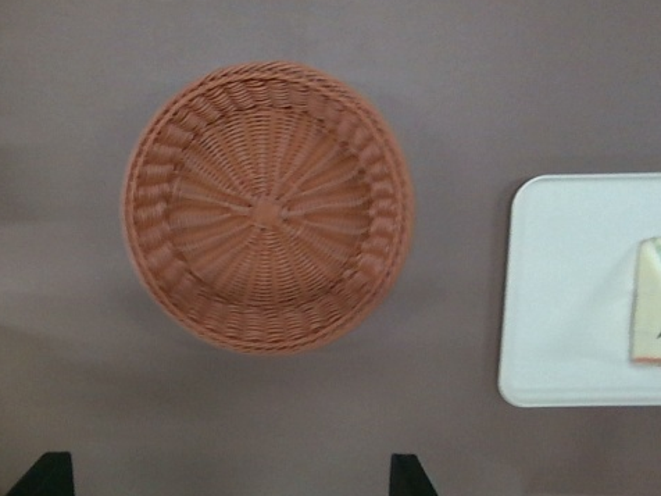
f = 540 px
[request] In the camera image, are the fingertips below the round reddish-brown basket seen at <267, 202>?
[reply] Yes.
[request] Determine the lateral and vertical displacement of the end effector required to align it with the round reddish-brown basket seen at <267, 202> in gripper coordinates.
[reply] Go 5 mm to the right and 75 mm up.
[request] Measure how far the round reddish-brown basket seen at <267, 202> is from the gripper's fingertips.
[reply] It measures 443 mm.
